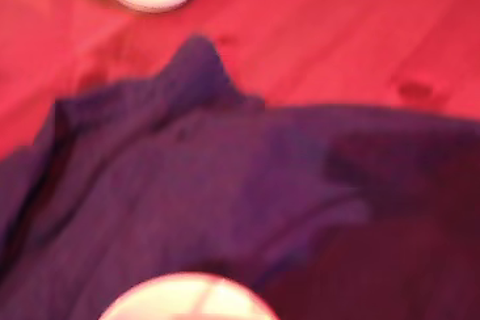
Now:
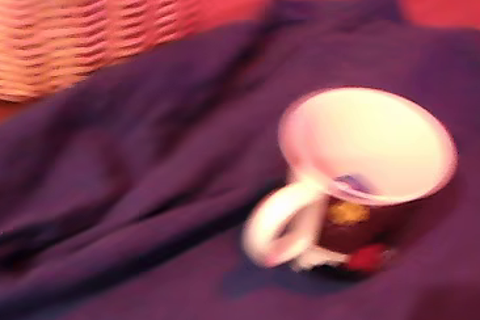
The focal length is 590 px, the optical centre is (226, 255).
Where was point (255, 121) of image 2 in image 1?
[58, 300]
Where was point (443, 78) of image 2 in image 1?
[280, 176]
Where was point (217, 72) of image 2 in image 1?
out of view
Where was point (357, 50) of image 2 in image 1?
[172, 164]
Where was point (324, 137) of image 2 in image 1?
out of view
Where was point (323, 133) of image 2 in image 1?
out of view
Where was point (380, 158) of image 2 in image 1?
out of view
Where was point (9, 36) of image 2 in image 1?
out of view
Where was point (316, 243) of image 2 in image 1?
out of view
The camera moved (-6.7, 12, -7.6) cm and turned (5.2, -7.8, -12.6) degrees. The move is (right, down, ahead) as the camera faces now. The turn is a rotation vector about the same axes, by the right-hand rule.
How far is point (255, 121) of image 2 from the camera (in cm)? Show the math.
Same point in image 1: (58, 300)
Lens distortion: small
Corrected for the turn = (58, 300) rotated by (-5.2, 7.8, 12.6) degrees = (129, 323)
Parallax in y = 323 - 121 = 202 px
Pixels from centre = 323 - 255 = 68 px
Depth = (focal length · move down - pixels from centre · move ahead) / parallax = (590 · 12 - 68 · (-7.6)) / 202 = (7080 - (-516.8)) / 202 = 7596.8 / 202 = 37.6 cm
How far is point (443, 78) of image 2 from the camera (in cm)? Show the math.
Same point in image 1: (280, 176)
Lens distortion: small
Corrected for the turn = (280, 176) rotated by (-5.2, 7.8, 12.6) degrees = (372, 251)
Parallax in y = 251 - 78 = 173 px
Pixels from centre = 251 - 255 = -4 px
Depth = (focal length · move down - pixels from centre · move ahead) / parallax = (590 · 12 - (-4) · (-7.6)) / 173 = (7080 - 30.4) / 173 = 7049.6 / 173 = 40.7 cm
